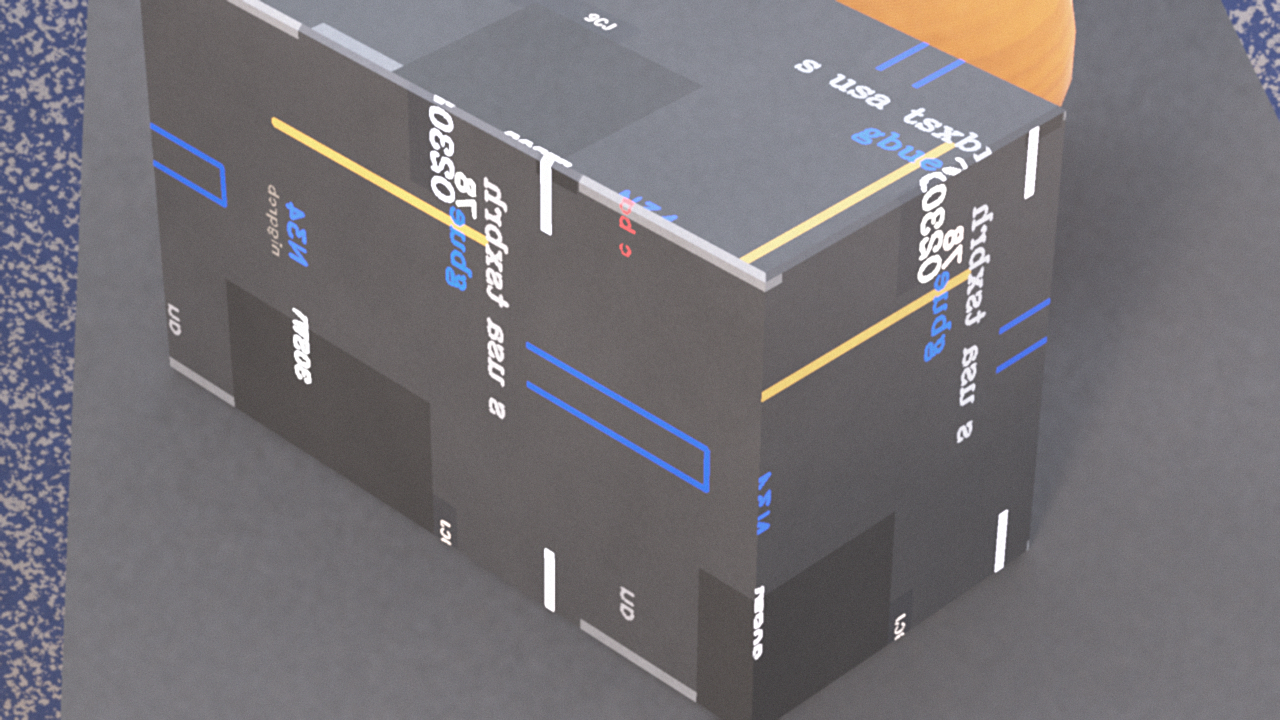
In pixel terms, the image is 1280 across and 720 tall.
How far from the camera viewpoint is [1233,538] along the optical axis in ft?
1.84

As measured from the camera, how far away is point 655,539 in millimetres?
517

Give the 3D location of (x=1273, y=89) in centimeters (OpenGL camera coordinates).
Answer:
(19.3, 8.3, -110.5)

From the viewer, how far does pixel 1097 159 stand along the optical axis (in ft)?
2.14

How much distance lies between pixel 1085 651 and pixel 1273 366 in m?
0.08

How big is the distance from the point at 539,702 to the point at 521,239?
69mm

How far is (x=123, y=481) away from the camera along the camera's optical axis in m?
0.57

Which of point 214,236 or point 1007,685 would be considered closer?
point 1007,685

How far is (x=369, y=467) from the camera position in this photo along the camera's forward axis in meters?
0.56

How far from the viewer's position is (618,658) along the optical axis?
21.10 inches

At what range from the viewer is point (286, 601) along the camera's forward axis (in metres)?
0.55

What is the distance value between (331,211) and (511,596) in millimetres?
64

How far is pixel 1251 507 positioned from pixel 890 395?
0.09m

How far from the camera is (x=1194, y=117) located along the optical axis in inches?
26.15

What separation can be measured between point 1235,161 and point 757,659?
183 millimetres

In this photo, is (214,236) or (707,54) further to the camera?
(214,236)

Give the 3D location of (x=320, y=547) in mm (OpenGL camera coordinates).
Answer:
(-49, -29, -557)

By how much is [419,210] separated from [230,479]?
69mm

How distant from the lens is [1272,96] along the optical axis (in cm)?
110.6

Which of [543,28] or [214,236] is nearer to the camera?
[543,28]

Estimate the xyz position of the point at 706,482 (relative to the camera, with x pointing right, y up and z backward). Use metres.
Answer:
(0.009, -0.017, -0.503)
